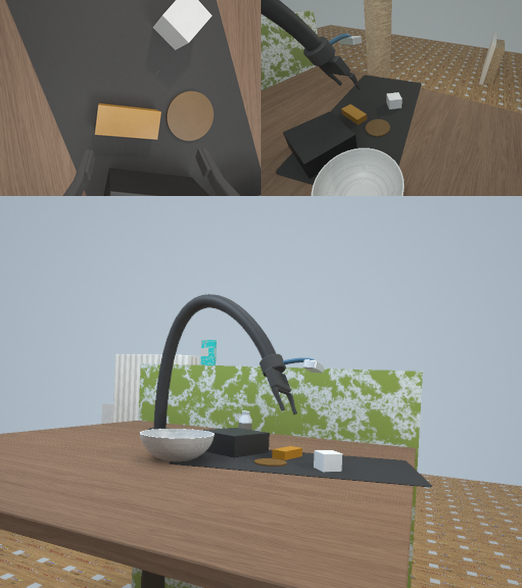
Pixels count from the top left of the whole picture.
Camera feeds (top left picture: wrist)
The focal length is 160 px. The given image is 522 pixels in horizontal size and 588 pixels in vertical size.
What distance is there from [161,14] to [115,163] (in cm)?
25.5

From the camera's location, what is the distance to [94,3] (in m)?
0.240

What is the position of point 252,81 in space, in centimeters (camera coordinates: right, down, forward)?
(22.6, -3.0, 29.3)

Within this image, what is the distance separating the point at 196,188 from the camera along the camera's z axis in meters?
0.251

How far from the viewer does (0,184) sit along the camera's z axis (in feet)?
0.779

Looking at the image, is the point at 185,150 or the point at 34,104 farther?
the point at 185,150

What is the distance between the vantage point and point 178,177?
274mm

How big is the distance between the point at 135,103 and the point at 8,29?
21.3 cm

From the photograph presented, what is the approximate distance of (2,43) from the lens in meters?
0.226

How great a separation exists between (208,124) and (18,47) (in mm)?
325

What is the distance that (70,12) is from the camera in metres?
0.235

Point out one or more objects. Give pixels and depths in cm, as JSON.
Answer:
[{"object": "coaster", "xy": [189, 115], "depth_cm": 27.2}, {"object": "block", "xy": [127, 121], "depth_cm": 23.4}]

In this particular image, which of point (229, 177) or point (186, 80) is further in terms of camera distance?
point (229, 177)

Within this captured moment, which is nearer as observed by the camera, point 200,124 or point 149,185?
point 149,185

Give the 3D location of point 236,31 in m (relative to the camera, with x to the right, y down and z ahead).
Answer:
(0.189, -0.119, 0.282)

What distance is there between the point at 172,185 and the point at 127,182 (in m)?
0.070

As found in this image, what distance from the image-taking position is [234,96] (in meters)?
0.287

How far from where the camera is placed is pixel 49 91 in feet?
0.780
